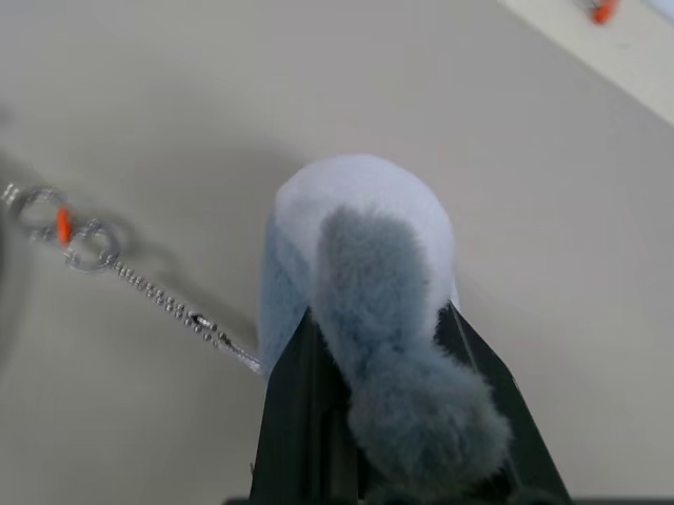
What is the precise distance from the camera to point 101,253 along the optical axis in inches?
5.69

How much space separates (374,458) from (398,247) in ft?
0.100

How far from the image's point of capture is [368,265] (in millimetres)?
62

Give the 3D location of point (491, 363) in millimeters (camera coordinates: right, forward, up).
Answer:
(25, 63, -17)

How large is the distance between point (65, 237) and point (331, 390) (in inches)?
4.98

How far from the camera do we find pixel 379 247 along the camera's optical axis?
63mm

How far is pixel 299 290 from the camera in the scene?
3.22 inches

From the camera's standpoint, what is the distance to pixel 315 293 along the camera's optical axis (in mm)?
67

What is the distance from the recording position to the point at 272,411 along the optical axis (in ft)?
0.201

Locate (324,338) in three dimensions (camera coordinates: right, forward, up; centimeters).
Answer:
(-0.1, 6.4, -1.3)

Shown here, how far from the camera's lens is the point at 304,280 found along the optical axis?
8.0 cm

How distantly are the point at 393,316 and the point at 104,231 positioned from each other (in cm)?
12.7

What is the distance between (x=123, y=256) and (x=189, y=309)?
0.031m

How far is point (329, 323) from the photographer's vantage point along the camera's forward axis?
0.062m

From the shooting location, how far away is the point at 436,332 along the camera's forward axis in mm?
65

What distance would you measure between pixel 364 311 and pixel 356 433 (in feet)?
0.056

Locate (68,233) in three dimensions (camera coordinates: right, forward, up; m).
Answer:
(-0.091, 0.143, 0.007)

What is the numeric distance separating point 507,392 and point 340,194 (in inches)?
2.00
